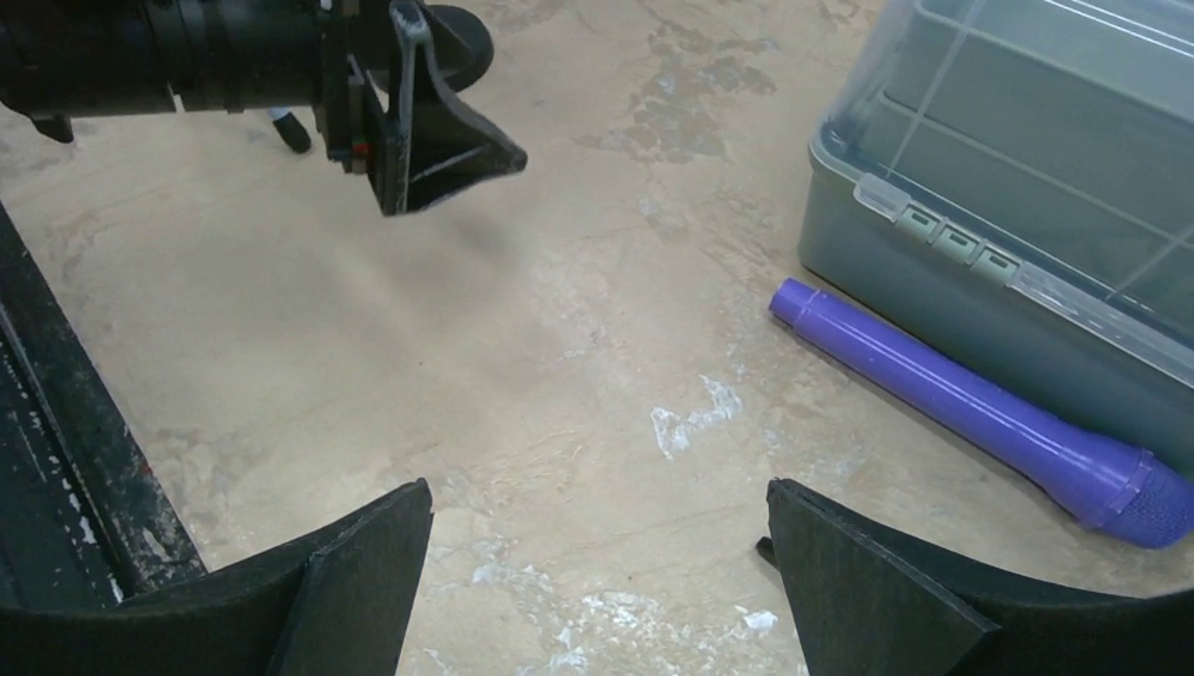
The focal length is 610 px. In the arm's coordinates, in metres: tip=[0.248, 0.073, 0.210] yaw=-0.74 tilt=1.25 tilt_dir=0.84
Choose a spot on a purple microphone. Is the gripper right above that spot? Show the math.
Purple microphone: at (1129, 499)
Where the gripper would land: (615, 603)
Gap right in the picture ≈ 0.252 m
Gap up in the picture ≈ 0.036 m
Picture right, in the arm's axes = (cos(yaw), sin(yaw)) = (cos(-0.74), sin(-0.74)) = (0.738, -0.674)
Picture up, in the arm's axes = (-sin(yaw), cos(yaw)) = (0.674, 0.738)
Move = gap right × picture right + gap up × picture up = 0.252 × (0.738, -0.674) + 0.036 × (0.674, 0.738) = (0.210, -0.143) m
Target = tip + move = (0.248, 0.073) + (0.210, -0.143) = (0.458, -0.070) m
Distance to move = √(0.210² + (-0.143)²) = 0.254 m
Lined up (within 0.02 m)? 0.254 ≥ 0.02, so no
